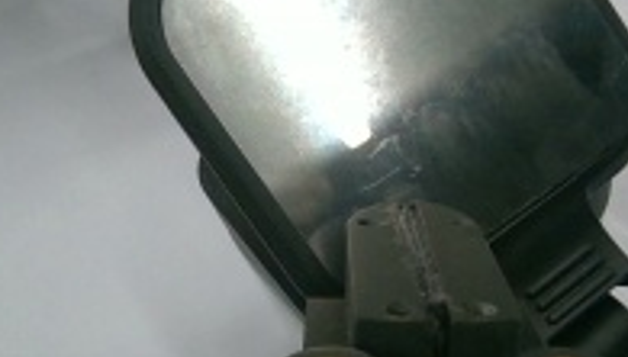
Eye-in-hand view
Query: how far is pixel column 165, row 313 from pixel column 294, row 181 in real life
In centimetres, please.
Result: They're about 12.9 cm apart.
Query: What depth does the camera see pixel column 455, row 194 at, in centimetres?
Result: Approximately 12.0 cm.
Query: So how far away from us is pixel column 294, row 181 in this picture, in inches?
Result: About 5.1 in.
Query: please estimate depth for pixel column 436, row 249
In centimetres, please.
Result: Somewhere near 9.5 cm.
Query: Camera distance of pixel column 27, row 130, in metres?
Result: Looks like 0.332 m.
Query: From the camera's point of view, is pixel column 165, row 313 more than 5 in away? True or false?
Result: True.
